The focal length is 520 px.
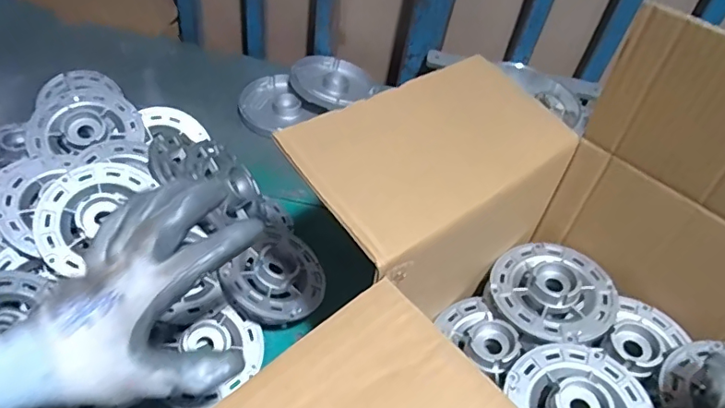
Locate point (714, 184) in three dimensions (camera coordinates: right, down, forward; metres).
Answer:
(0.269, -0.015, 0.398)

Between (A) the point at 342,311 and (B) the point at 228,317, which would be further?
(B) the point at 228,317

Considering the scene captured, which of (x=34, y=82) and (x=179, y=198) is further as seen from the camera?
(x=34, y=82)

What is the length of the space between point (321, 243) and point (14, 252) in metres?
0.317

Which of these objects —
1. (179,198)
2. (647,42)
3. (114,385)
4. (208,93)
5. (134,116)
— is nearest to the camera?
(114,385)

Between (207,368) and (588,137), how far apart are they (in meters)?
0.361

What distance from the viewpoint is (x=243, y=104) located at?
0.798 m

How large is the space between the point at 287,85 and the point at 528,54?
0.385 metres

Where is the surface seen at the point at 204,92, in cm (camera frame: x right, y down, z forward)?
(-24.2, -17.0, 79.5)

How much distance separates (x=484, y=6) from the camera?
79.9 cm

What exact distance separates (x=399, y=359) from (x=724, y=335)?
319mm

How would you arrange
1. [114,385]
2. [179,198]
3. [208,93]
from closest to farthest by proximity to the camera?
[114,385], [179,198], [208,93]

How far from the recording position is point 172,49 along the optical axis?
2.898 feet

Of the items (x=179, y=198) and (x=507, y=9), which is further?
(x=507, y=9)

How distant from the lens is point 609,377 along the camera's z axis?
0.417m

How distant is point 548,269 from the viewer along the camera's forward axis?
0.485 metres

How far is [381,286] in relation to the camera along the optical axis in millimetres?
323

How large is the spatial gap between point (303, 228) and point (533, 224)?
27.7 cm

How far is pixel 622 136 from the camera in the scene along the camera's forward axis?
435 mm

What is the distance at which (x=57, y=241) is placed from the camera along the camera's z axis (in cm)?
46.3

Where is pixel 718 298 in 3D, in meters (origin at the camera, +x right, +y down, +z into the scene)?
(0.298, 0.079, 0.436)

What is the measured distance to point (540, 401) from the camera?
40.9 cm

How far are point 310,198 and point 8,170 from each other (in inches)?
13.03
